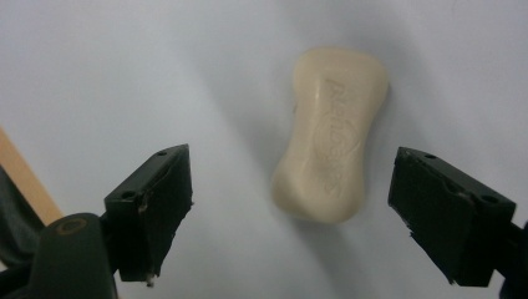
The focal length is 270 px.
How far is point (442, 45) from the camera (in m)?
0.161
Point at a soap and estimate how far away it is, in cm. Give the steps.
Location: (330, 132)
Opposite edges: (313, 221), (347, 48)
Size in pixels = √((347 - 313)² + (221 - 48)²) = 176 px
True size ≈ 9.2 cm
Distance = focal length × true size / size in pixels = 270 × 9.2 / 176 = 14.1 cm
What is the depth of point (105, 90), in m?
0.167
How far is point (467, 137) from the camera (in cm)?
16.7
